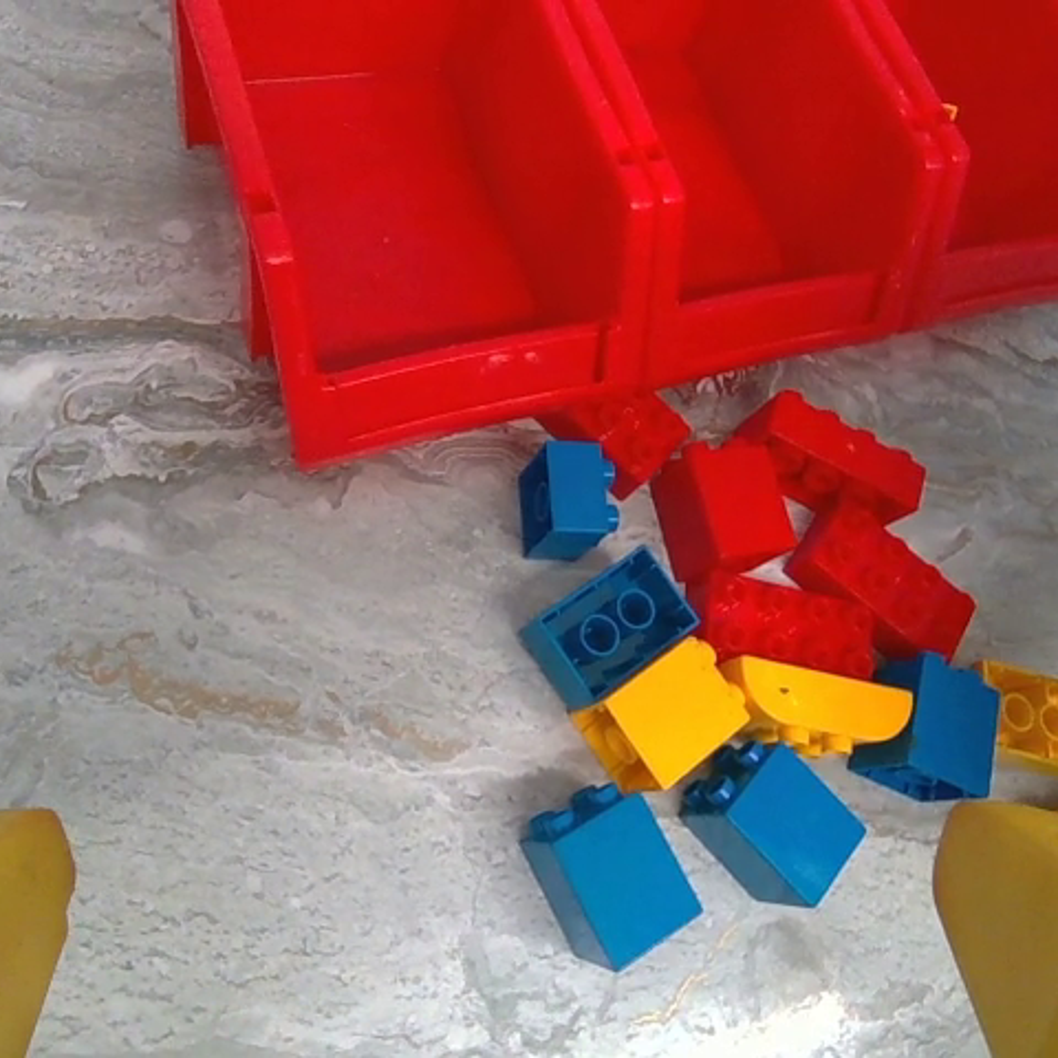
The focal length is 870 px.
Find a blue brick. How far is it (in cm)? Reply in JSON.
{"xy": [609, 876], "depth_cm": 24.1}
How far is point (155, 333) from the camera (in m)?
0.291
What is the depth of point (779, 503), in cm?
29.6
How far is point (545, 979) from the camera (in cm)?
25.8
